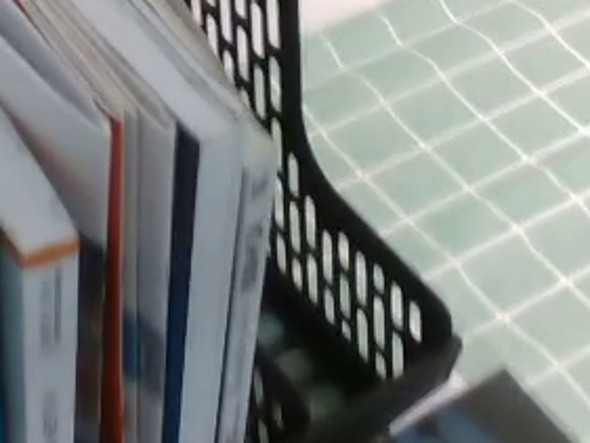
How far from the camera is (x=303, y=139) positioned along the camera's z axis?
613 mm

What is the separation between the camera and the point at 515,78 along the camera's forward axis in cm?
83.1

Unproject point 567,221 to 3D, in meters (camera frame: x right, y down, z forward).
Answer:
(0.158, 0.000, 0.753)

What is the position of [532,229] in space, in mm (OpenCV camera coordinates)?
(136, 4, 745)

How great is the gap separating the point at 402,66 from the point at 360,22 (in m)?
0.048

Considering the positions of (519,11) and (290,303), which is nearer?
(290,303)

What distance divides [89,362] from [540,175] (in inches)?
17.03

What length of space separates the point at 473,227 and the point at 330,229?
148 millimetres

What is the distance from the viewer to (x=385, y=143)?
77.5cm

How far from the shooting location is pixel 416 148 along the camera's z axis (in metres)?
0.776

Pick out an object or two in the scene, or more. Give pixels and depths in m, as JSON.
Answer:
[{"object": "book", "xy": [211, 223], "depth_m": 0.368}]

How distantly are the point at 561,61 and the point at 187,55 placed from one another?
534 millimetres

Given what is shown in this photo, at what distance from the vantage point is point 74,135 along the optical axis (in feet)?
1.119

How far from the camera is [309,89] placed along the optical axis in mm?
797

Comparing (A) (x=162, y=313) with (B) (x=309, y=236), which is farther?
(B) (x=309, y=236)

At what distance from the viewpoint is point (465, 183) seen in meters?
0.762

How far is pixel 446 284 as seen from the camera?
0.709 meters

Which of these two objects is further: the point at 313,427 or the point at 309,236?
the point at 309,236
